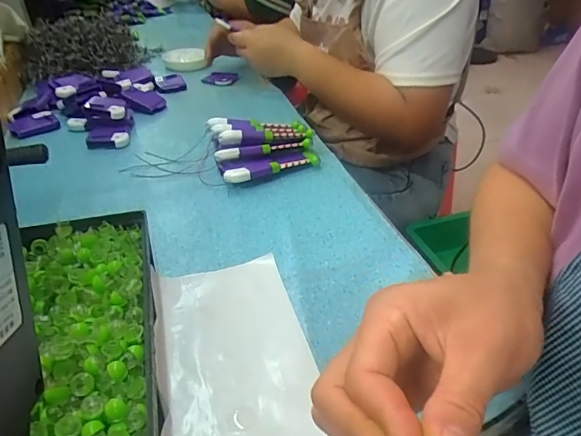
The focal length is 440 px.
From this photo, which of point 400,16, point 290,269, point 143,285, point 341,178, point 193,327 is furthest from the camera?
point 400,16

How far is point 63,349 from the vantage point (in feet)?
0.85

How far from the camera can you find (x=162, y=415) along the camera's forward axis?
0.898ft

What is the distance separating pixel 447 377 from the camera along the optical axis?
0.18 metres

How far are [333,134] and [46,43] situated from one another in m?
0.56

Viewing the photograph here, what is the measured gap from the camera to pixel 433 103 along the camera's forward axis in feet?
2.22

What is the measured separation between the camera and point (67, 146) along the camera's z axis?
605 mm

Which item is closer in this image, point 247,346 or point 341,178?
point 247,346

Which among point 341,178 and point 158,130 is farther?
point 158,130

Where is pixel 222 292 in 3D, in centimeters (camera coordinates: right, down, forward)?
(-5.8, 6.3, 37.5)

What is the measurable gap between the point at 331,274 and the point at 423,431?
0.23 metres

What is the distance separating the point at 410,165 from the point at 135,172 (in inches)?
20.32

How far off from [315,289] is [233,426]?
0.439ft

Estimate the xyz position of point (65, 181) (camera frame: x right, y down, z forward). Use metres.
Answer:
(-0.255, -0.041, 0.498)

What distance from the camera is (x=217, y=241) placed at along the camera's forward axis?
0.43 meters

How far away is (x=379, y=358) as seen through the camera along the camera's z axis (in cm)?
18.4

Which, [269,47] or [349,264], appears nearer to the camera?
[349,264]

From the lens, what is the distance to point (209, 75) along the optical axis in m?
0.85

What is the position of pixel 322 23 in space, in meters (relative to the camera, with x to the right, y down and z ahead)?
(0.060, -0.367, 0.824)

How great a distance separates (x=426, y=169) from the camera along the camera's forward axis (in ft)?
2.81

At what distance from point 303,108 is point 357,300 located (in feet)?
2.23

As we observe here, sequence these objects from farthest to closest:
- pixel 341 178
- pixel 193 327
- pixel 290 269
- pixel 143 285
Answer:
pixel 341 178 > pixel 290 269 > pixel 193 327 > pixel 143 285

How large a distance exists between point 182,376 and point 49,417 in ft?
0.30
